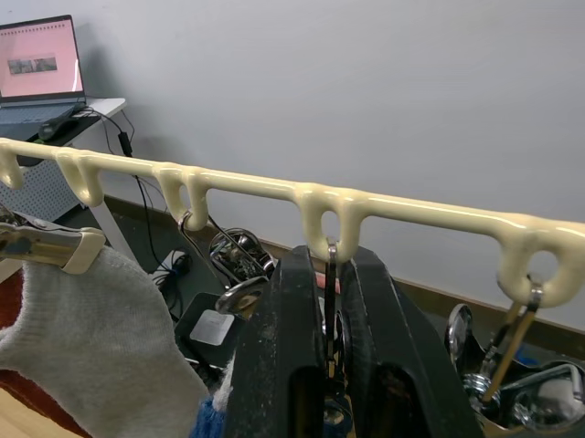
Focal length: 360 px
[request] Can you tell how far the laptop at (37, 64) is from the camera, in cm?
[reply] 100.3 cm
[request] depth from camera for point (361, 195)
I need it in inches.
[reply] 3.0 in
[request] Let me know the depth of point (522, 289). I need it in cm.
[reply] 7.5 cm
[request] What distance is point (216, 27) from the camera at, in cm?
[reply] 82.6 cm
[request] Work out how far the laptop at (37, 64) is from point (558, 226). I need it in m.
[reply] 1.291 m
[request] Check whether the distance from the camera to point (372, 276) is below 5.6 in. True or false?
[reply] true
